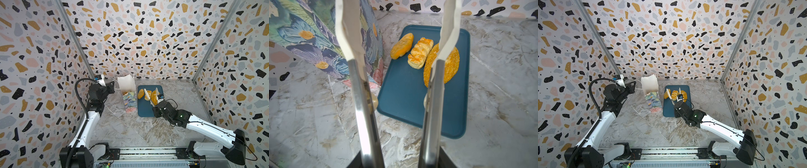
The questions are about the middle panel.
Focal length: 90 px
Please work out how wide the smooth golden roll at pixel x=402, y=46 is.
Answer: 53 mm
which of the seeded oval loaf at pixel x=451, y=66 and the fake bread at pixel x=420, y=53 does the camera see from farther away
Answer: the fake bread
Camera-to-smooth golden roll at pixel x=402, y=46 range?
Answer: 341 mm
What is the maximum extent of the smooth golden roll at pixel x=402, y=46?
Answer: 121 mm
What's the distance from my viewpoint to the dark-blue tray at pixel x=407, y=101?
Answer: 306 mm
